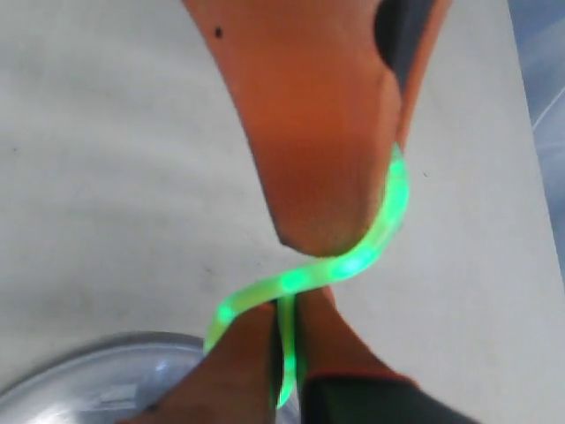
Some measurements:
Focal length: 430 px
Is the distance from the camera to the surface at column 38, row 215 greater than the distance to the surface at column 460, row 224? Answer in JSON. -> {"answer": false}
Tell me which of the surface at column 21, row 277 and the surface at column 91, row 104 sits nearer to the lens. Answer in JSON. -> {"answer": "surface at column 21, row 277"}
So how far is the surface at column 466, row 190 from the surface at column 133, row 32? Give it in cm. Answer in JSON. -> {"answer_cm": 39.4}
